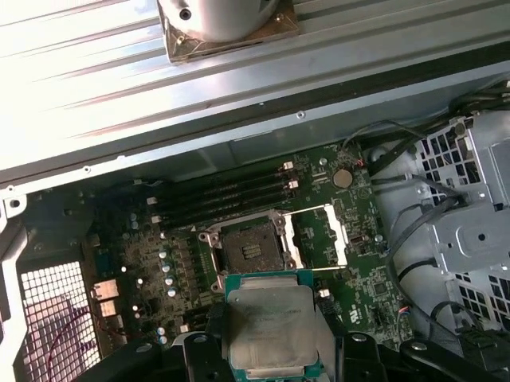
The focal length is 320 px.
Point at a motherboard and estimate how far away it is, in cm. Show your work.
Location: (295, 211)
Endpoints: (118, 292), (385, 242)
Size in pixels = √((385 − 118)² + (292 − 242)²) = 272 px
Actual size ≈ 28.4 cm
Distance from the camera = focal length × actual size / size in pixels = 320 × 28.4 / 272 = 33.4 cm
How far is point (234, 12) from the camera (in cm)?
33.3
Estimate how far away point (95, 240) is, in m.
0.317
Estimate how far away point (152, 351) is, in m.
0.103
